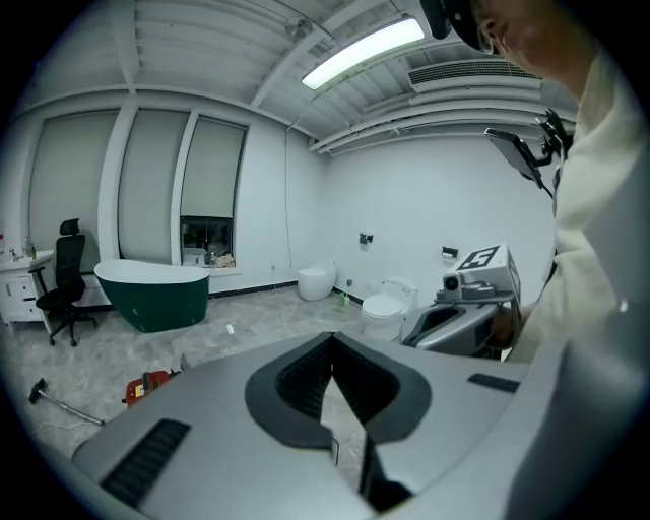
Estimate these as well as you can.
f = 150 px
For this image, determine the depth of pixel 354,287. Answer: 235.2cm from the camera.
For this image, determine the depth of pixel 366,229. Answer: 219.2cm from the camera.
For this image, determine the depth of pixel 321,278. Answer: 225.2cm from the camera.
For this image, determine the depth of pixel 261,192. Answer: 205.9cm from the camera.
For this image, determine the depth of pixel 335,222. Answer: 258.0cm from the camera.
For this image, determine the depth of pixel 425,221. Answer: 162.7cm from the camera.
